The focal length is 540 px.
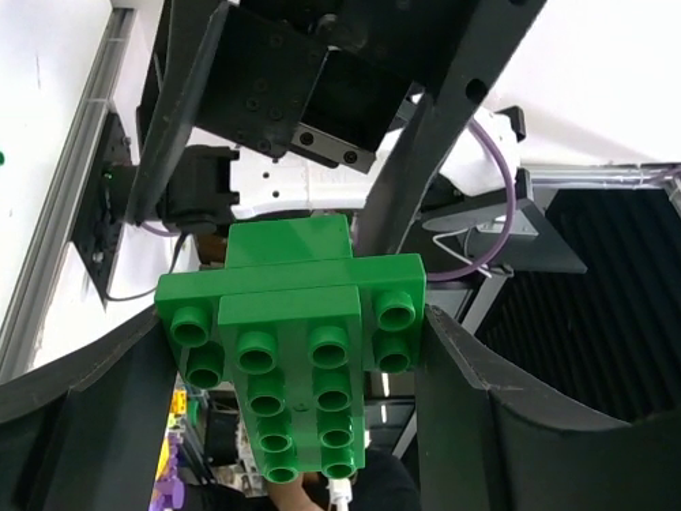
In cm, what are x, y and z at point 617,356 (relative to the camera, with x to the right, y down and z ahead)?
(161.0, 58.8, 320.3)

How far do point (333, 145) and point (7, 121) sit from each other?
29.6 cm

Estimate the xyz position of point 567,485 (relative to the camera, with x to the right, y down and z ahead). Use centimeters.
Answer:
(2.9, 2.9, 6.9)

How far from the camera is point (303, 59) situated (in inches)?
7.79

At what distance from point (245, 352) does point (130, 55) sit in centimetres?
64.4

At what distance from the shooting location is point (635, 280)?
3159mm

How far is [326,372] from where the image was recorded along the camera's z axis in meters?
0.13

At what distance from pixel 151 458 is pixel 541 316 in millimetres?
4183

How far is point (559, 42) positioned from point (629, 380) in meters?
2.88

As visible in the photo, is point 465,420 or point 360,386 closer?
point 465,420

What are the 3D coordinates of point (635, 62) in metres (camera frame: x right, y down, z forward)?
(0.419, -0.276, 0.786)

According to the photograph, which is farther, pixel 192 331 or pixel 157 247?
pixel 157 247

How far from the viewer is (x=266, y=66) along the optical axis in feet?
0.65

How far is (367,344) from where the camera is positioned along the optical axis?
134 mm

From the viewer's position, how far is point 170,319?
0.418 feet

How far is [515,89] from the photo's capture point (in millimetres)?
810

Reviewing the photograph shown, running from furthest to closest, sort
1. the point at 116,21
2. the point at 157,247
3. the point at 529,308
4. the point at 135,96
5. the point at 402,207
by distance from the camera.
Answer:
the point at 529,308
the point at 157,247
the point at 135,96
the point at 116,21
the point at 402,207

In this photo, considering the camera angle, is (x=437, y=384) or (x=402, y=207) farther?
(x=402, y=207)

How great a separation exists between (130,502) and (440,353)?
74mm

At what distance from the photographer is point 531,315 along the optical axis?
162.13 inches

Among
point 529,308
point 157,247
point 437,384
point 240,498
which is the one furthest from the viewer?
point 529,308

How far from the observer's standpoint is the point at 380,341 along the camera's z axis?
134 millimetres

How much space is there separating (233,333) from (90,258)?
0.46 metres
